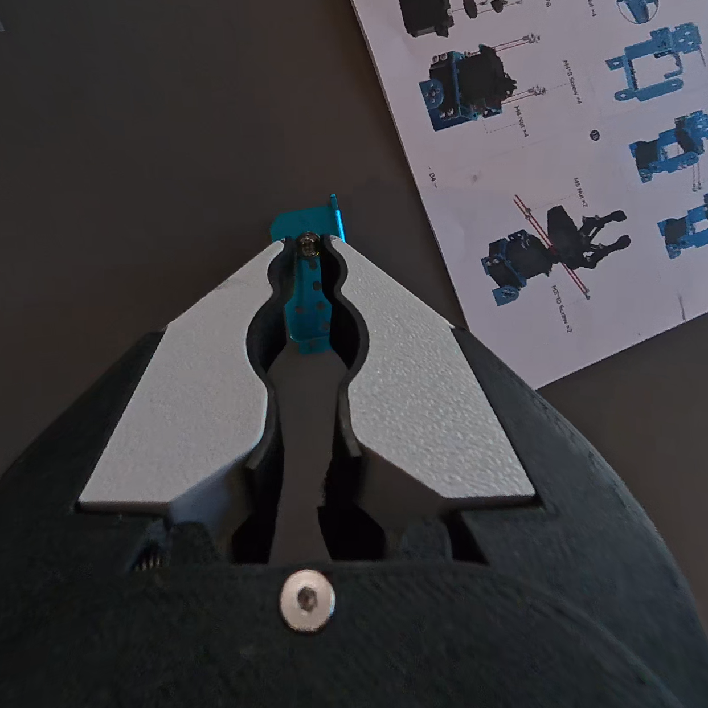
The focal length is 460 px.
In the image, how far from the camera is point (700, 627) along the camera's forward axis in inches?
2.41

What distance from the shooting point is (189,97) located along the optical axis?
0.165m

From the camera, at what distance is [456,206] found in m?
0.200

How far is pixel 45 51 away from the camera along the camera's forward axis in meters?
0.149

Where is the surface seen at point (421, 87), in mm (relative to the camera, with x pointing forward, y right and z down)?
(189, 30, -120)

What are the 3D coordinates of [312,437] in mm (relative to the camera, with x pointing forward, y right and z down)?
(194, -18, 31)

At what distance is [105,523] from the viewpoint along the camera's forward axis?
0.064m

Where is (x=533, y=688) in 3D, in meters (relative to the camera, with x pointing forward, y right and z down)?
(0.051, 0.017, 0.031)

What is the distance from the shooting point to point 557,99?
8.15 inches

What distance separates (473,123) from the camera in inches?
7.78

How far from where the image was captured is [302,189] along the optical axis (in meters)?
0.182

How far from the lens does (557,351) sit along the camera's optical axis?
220 mm
